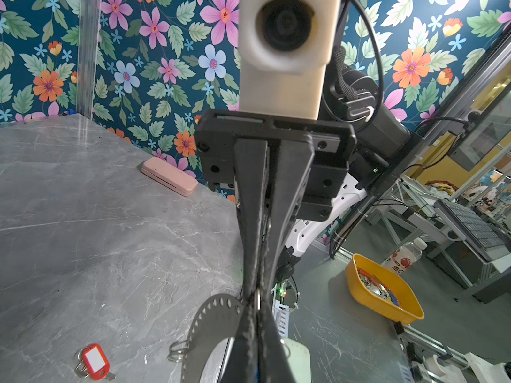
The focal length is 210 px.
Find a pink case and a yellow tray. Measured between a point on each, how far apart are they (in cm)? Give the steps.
Pink case: pixel (157, 169), depth: about 65.1 cm
Yellow tray: pixel (404, 314), depth: about 64.6 cm
Gap across the image: about 85.4 cm
Depth gap = 65.1 - 64.6 = 0.5 cm
Distance = sqrt(gap across the image^2 + depth gap^2) = sqrt(85.4^2 + 0.5^2) = 85.4 cm
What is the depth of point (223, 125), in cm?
13.9
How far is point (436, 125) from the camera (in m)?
0.59
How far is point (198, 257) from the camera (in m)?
0.53
